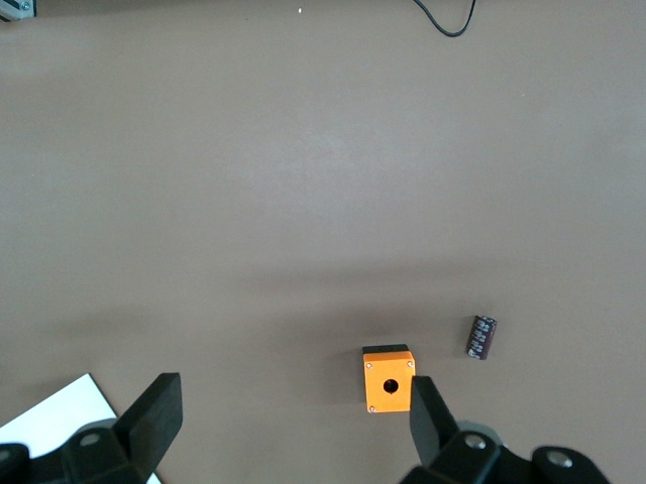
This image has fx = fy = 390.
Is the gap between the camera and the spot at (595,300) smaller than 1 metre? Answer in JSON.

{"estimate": true}

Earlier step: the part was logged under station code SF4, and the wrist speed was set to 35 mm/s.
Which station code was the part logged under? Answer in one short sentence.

The part was logged under station code SF4.

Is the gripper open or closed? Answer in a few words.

It is open.

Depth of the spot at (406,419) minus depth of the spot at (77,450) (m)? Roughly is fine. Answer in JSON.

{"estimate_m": 0.53}

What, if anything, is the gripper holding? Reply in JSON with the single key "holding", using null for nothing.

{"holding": null}

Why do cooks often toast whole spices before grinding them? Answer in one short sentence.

Toasting brings out their aroma and deepens their flavour.

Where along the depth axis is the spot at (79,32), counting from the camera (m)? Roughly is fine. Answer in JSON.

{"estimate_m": 0.59}

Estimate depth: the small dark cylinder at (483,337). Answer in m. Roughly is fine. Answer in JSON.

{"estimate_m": 0.58}

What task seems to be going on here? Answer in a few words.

Unclear, possibly picking up small parts.

